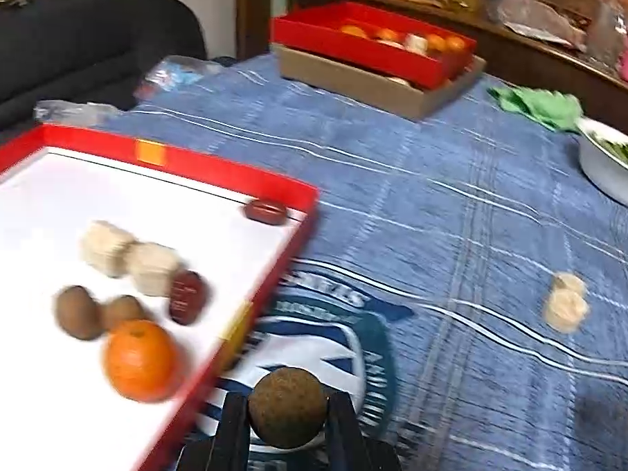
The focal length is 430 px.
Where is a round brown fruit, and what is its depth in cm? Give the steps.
Location: (288, 408)
Edges: (288, 367), (288, 449)
Span in the image = 449 − 367 = 82 px
Actual span ≈ 2.3 cm
Distance = focal length × actual span ÷ span in the image = 430 × 2.3 ÷ 82 = 12.1 cm
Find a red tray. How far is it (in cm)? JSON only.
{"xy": [151, 161], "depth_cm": 30.4}
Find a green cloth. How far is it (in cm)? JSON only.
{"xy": [539, 105], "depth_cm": 48.4}
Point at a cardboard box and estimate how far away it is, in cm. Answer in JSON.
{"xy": [373, 50], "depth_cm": 43.4}
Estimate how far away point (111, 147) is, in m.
0.309
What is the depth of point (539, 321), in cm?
22.8
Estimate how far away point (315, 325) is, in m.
0.223
